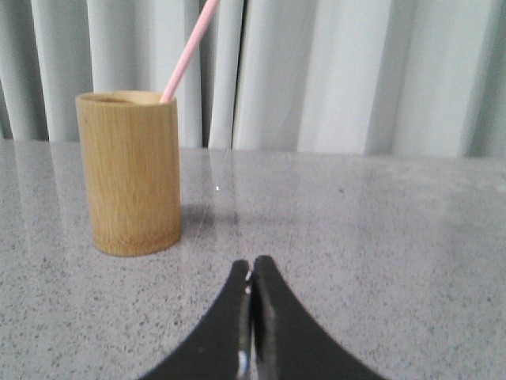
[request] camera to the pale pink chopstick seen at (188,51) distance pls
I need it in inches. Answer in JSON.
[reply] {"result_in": 12.1}
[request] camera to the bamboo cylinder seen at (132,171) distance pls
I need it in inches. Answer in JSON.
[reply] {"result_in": 12.2}
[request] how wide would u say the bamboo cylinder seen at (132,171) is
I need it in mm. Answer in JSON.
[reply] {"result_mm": 75}
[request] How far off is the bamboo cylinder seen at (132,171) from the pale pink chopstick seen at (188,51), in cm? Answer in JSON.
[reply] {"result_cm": 10.4}
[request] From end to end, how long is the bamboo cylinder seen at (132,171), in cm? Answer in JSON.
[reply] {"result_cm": 15.0}
